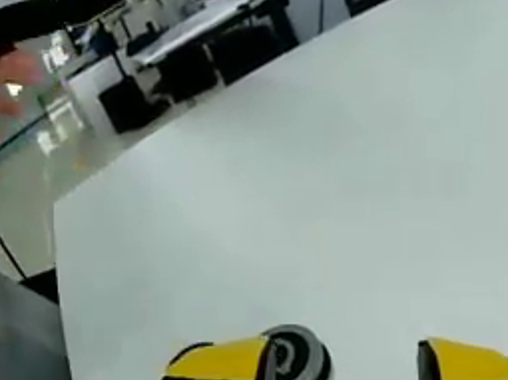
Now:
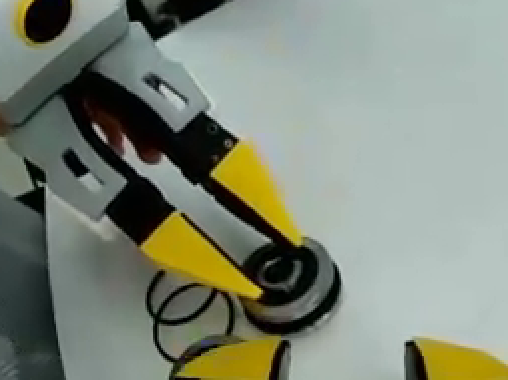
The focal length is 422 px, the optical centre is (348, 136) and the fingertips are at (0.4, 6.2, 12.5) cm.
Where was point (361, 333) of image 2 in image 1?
out of view
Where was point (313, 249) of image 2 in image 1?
[303, 335]
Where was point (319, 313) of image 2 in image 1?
out of view
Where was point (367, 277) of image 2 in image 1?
[358, 342]
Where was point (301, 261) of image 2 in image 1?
[294, 346]
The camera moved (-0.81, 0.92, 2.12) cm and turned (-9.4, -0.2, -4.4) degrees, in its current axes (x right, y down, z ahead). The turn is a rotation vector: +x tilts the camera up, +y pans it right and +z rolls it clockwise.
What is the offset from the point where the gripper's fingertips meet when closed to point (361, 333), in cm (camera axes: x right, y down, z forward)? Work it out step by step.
Same point in image 1: out of view, so can't triangulate
Estimated depth: about 15.3 cm
Right of the camera: about 0.5 cm
Down from the camera: about 7.7 cm
Offset = (right, down, depth) - fingertips = (0.5, 7.7, 15.3) - (0.4, 6.2, 12.5) = (0.1, 1.5, 2.8) cm
Between the fingers? no
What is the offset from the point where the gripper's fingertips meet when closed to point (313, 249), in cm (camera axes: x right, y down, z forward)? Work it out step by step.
Same point in image 1: (303, 335)
Lens distortion: too large to triangulate
Estimated depth: about 16.9 cm
Right of the camera: about -1.4 cm
Down from the camera: about 4.7 cm
Offset = (right, down, depth) - fingertips = (-1.4, 4.7, 16.9) - (0.4, 6.2, 12.5) = (-1.8, -1.5, 4.4) cm
Between the fingers? no
